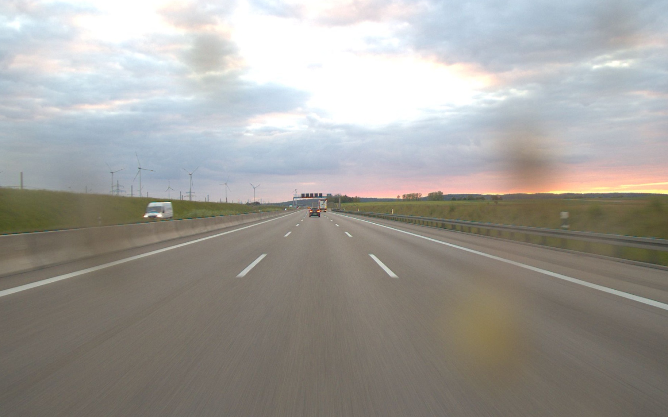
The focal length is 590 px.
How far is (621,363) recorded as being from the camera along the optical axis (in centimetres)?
593

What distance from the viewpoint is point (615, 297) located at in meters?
10.6

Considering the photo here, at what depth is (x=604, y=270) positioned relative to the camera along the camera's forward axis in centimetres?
1488

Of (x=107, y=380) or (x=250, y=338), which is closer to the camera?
(x=107, y=380)

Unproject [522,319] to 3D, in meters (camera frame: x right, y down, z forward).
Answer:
(2.64, 1.48, 8.25)

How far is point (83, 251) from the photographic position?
16506mm

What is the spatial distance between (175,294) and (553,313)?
6.20 m

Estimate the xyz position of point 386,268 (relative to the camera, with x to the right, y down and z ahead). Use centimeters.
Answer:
(133, 146, 1508)

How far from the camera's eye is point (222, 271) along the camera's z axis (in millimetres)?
14019

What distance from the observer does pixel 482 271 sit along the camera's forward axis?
14.3m

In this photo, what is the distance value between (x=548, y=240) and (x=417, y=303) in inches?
662

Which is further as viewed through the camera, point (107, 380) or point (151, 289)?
point (151, 289)

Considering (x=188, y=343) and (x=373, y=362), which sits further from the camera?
(x=188, y=343)

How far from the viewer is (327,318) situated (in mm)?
8146

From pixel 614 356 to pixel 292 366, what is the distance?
341cm

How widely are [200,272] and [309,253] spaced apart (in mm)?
6408

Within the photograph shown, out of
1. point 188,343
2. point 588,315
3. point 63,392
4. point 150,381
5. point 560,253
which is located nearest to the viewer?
point 63,392

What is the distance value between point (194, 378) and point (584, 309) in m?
6.25

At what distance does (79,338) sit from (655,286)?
10.6 metres

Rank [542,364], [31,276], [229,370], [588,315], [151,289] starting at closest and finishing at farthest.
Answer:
[229,370], [542,364], [588,315], [151,289], [31,276]

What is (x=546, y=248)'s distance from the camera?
2269 cm

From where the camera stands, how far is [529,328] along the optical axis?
24.9ft

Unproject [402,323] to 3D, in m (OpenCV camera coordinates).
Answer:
(0.92, 1.45, 7.85)
